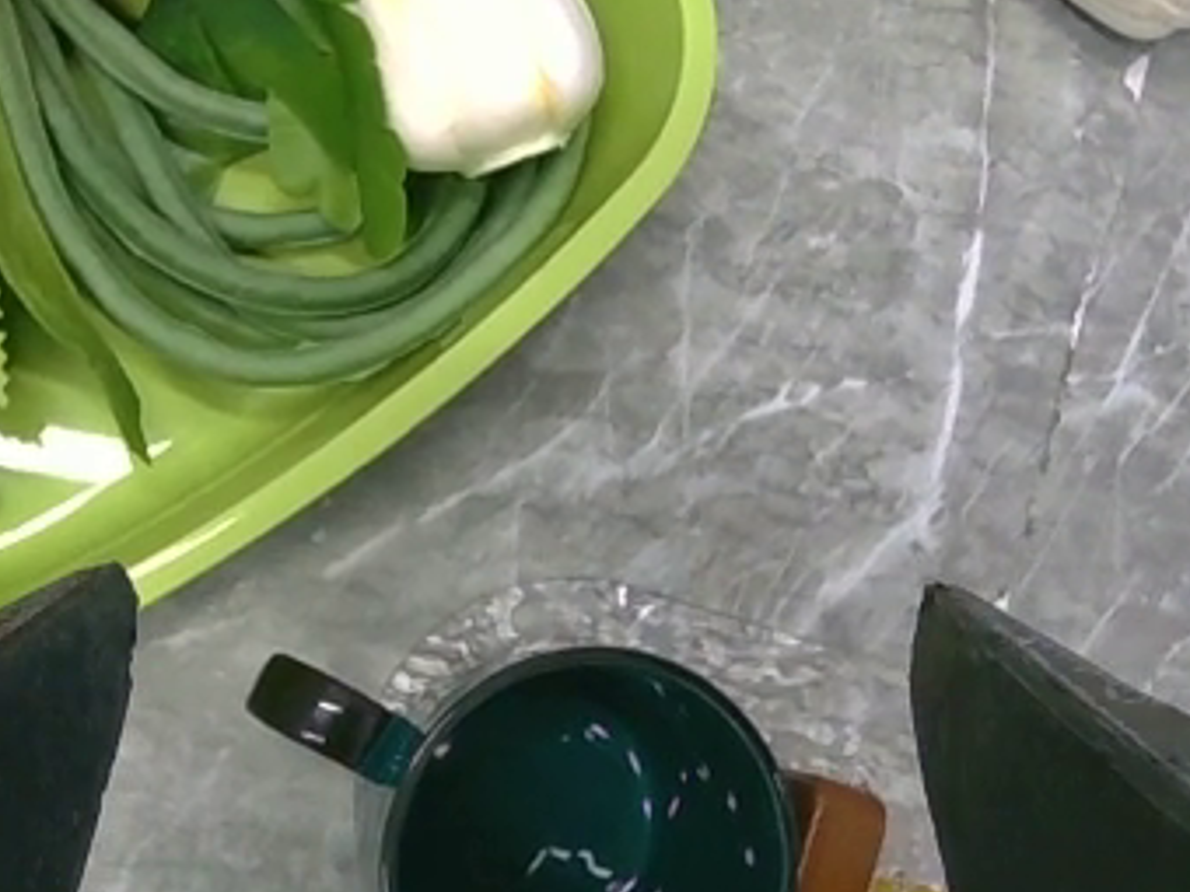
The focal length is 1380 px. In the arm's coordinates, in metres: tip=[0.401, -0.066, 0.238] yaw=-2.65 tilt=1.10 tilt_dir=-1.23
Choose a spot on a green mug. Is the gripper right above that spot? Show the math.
Green mug: pixel (582, 823)
Going straight down, the gripper lands at: (306, 671)
Error right in the picture ≈ 0.071 m
Error up in the picture ≈ -0.038 m
Picture right, in the arm's axes = (cos(yaw), sin(yaw)) = (cos(-2.65), sin(-2.65)) = (-0.882, -0.472)
Picture up, in the arm's axes = (-sin(yaw), cos(yaw)) = (0.472, -0.882)
Move = error right * picture right + error up * picture up = 0.071 * (-0.882, -0.472) + (-0.038) * (0.472, -0.882) = (-0.081, 0.000) m
Target = tip + move = (0.401, -0.066) + (-0.081, 0.000) = (0.320, -0.066) m
Length of the move = sqrt((-0.081)^2 + 0.000^2) = 0.081 m
Lined up (within 0.02 m)? 0.081 >= 0.02, so no
